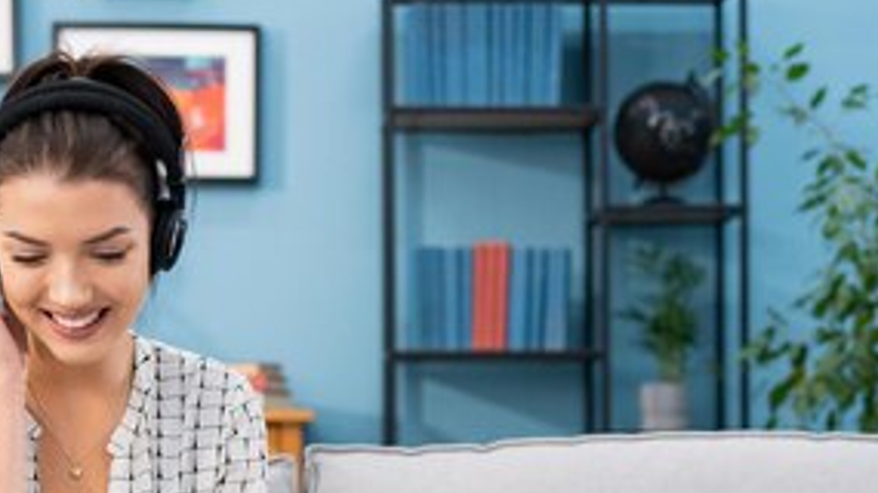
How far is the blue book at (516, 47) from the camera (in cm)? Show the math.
Opposite edges: (516, 7), (517, 105)
Actual size ≈ 19.4 cm
Apparent size = √((517 - 516)² + (105 - 7)²) = 98 px
Focal length ≈ 2240 px
Distance from the camera = focal length × actual size / apparent size = 2240 × 19.4 / 98 = 443.4 cm
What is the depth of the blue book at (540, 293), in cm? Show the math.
Opposite edges: (544, 248), (538, 350)
Actual size ≈ 20.4 cm
Apparent size = √((544 - 538)² + (350 - 248)²) = 102 px
Distance from the camera = focal length × actual size / apparent size = 2240 × 20.4 / 102 = 448.0 cm
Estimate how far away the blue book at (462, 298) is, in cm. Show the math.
Opposite edges: (461, 247), (461, 349)
Actual size ≈ 20.5 cm
Apparent size = 349 - 247 = 102 px
Distance from the camera = focal length × actual size / apparent size = 2240 × 20.5 / 102 = 450.2 cm
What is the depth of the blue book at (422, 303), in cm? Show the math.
Opposite edges: (425, 246), (424, 348)
Actual size ≈ 20.4 cm
Apparent size = √((425 - 424)² + (348 - 246)²) = 102 px
Distance from the camera = focal length × actual size / apparent size = 2240 × 20.4 / 102 = 448.0 cm
